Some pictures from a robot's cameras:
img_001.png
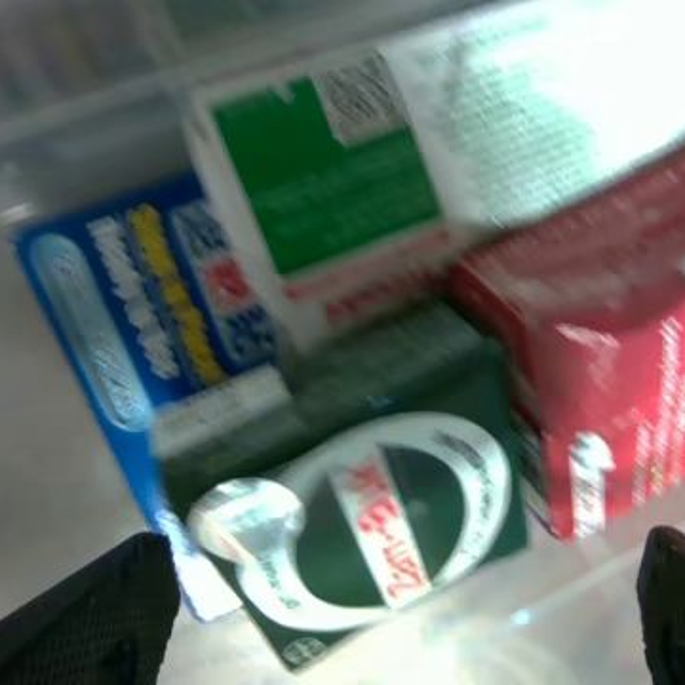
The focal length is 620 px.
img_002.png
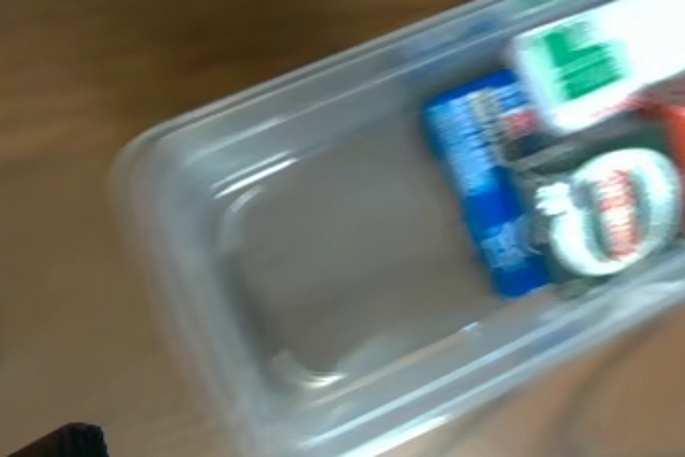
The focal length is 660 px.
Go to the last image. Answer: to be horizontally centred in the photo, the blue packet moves left.
